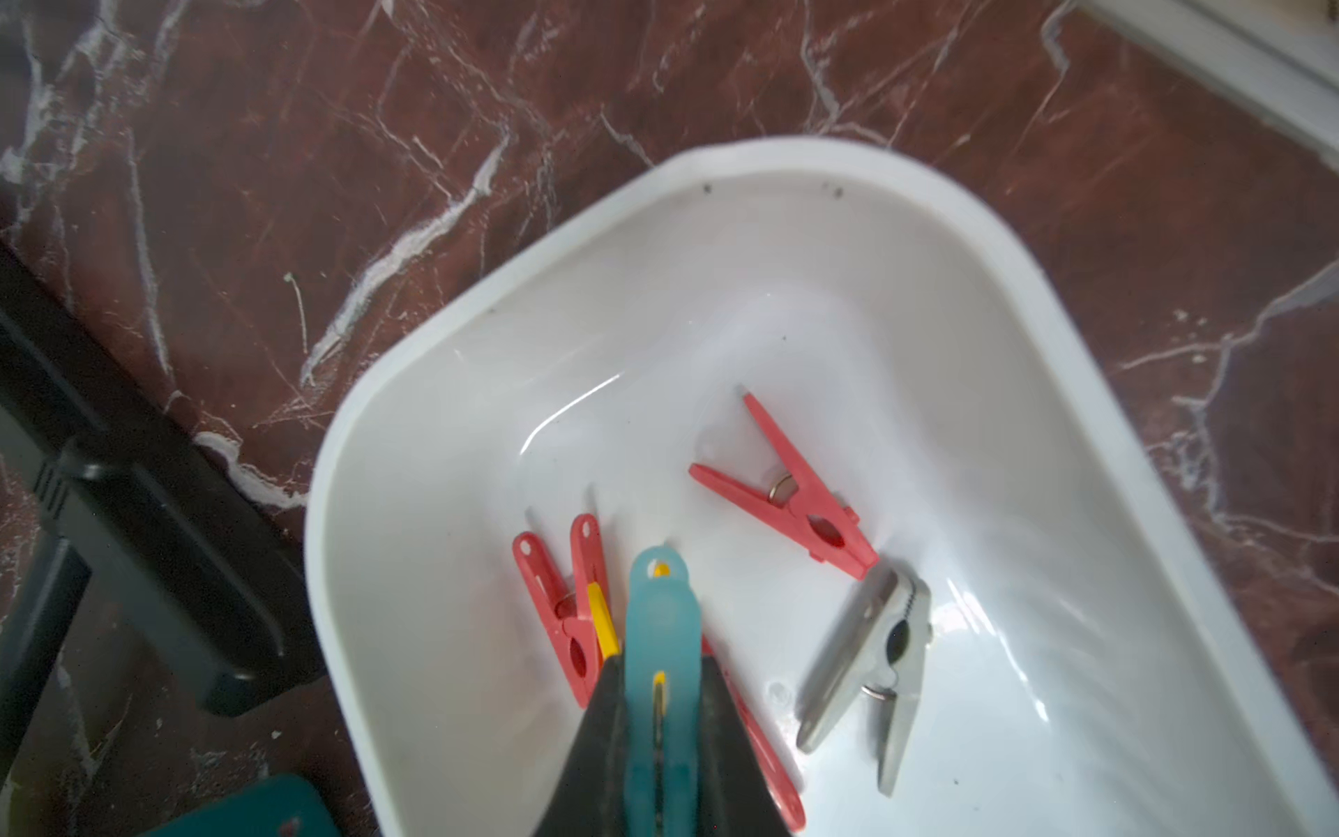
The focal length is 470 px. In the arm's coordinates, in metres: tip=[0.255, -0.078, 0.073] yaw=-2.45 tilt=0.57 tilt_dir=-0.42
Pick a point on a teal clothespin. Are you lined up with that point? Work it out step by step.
Teal clothespin: pixel (664, 629)
Going straight down, the gripper lands at: (660, 680)
Offset right in the image: about 0.004 m
Offset up in the image: about 0.016 m
Image right, in the arm's axes = (cos(yaw), sin(yaw)) = (cos(-2.45), sin(-2.45)) = (-0.770, -0.638)
Image up, in the arm's axes = (-sin(yaw), cos(yaw)) = (0.638, -0.770)
Move = offset right * image right + offset up * image up = 0.004 * (-0.770, -0.638) + 0.016 * (0.638, -0.770) = (0.007, -0.015) m
Target = tip + move = (0.255, -0.078) + (0.007, -0.015) = (0.262, -0.093) m
Distance to move = sqrt(0.007^2 + (-0.015)^2) = 0.017 m
Lined up (within 0.02 m)? 0.017 < 0.02, so yes
